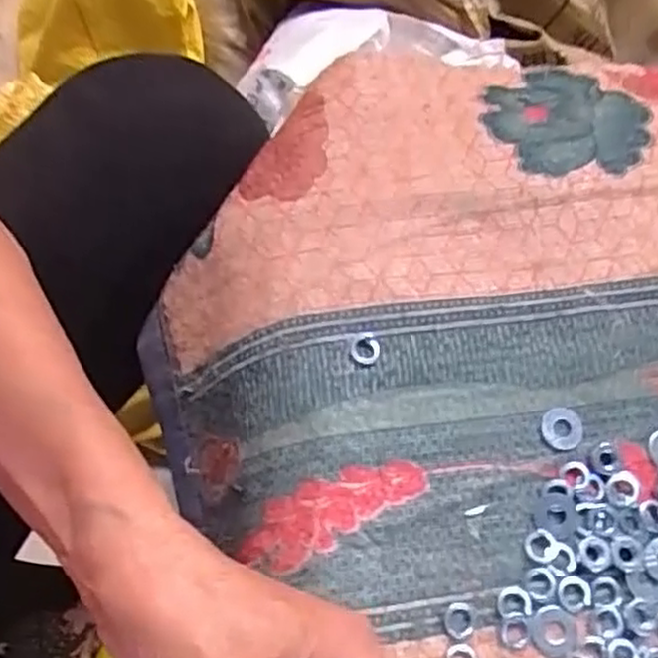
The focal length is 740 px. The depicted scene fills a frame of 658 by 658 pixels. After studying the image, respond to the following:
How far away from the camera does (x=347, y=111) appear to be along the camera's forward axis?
14.37 inches

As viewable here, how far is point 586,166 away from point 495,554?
0.624ft

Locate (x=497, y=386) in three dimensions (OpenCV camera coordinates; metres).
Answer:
(0.075, 0.025, 0.323)

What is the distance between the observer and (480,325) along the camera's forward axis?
0.330 m

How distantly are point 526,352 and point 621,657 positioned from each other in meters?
0.131

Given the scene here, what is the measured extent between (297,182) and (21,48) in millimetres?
652

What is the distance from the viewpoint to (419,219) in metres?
0.341

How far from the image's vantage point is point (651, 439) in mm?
317

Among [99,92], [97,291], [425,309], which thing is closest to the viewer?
[425,309]

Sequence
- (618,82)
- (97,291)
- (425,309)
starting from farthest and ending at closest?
(97,291) → (618,82) → (425,309)

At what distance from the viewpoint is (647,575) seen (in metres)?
0.296

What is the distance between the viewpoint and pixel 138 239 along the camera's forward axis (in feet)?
1.416

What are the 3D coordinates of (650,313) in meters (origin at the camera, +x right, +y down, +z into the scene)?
(0.149, -0.007, 0.335)

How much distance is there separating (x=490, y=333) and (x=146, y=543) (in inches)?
6.78

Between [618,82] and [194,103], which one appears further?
[618,82]

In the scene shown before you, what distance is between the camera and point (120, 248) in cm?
44.0

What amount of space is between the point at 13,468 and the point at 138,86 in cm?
19.0

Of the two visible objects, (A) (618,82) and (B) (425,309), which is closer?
(B) (425,309)

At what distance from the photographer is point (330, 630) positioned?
0.777ft

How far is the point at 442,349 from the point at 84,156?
0.209 metres

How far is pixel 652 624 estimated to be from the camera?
0.945 ft

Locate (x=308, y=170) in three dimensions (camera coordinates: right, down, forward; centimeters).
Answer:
(-0.9, -7.5, 35.2)

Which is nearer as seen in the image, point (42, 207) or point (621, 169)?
point (621, 169)
